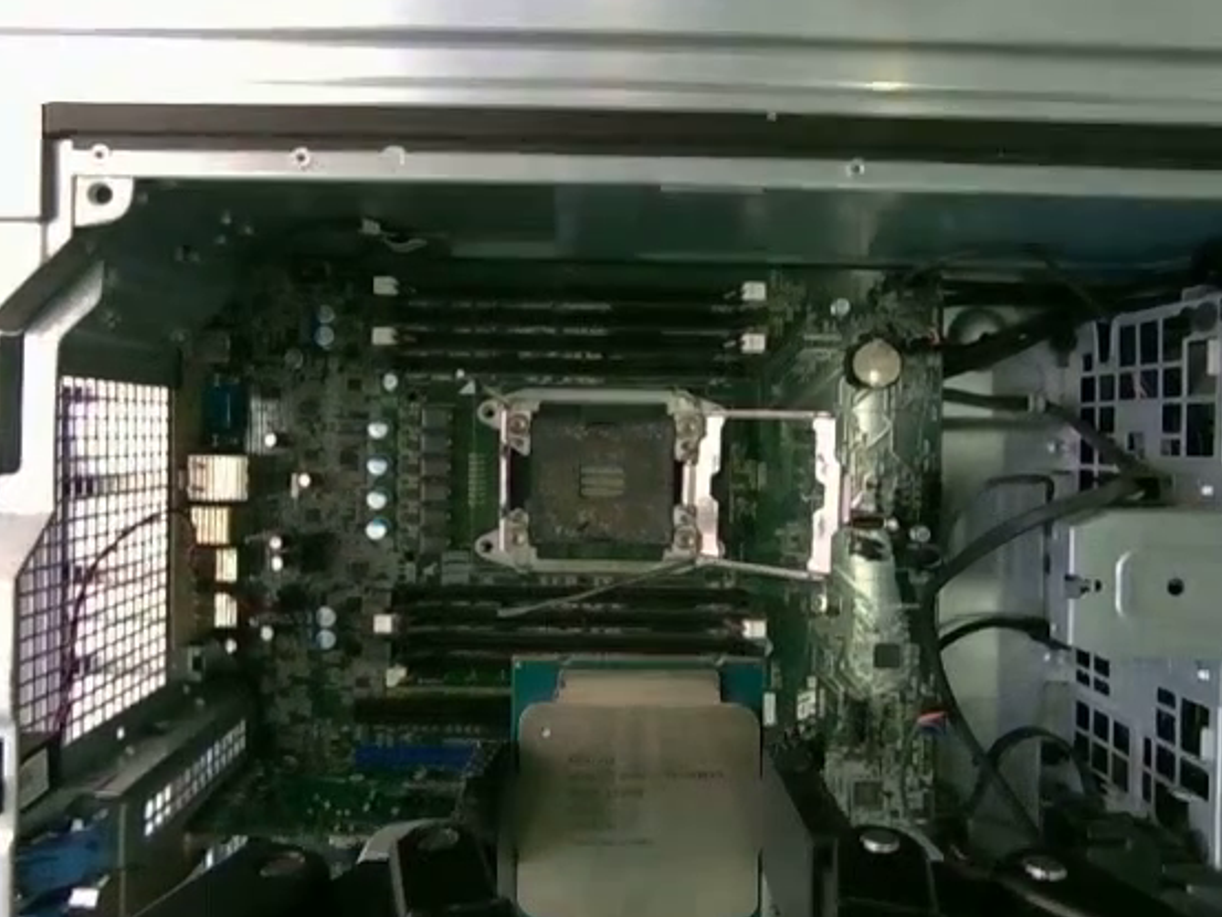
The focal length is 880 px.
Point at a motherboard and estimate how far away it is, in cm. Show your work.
Location: (513, 465)
Edge pixels: (228, 548), (928, 528)
Size in pixels = √((928 - 228)² + (548 - 528)²) = 700 px
Actual size ≈ 28.9 cm
Distance = focal length · actual size / size in pixels = 880 · 28.9 / 700 = 36.3 cm
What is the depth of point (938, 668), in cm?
36.0
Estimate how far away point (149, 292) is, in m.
0.265
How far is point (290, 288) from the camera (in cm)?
36.5
